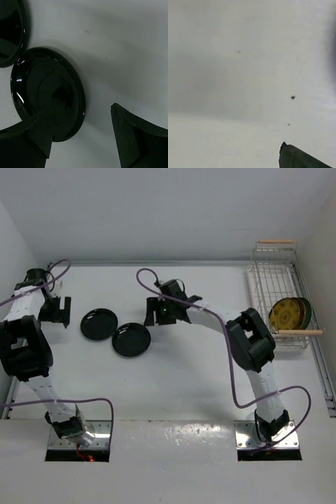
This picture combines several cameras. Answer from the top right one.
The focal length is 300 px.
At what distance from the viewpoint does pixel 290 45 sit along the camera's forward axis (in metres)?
0.199

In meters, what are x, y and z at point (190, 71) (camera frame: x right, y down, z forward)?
(-0.044, -0.009, 0.209)

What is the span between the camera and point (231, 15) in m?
0.191

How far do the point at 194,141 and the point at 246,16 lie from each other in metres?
0.109

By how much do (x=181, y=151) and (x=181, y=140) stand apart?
1.1 cm

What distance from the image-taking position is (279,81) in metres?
0.210

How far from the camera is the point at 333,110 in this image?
0.719 ft

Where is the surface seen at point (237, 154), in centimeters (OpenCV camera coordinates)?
(-1.2, 5.7, 24.0)

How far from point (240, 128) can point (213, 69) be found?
0.171ft

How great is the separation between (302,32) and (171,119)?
116 mm

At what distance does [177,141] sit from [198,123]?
0.027 metres

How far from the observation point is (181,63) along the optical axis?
0.206 metres

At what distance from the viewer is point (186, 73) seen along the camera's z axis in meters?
0.209

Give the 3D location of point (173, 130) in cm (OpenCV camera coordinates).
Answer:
(-6.3, 3.8, 23.2)

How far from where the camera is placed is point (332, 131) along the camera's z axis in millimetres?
227

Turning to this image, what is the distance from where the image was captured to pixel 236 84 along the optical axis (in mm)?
212

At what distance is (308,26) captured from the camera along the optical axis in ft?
0.635

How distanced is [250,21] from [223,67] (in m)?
0.036
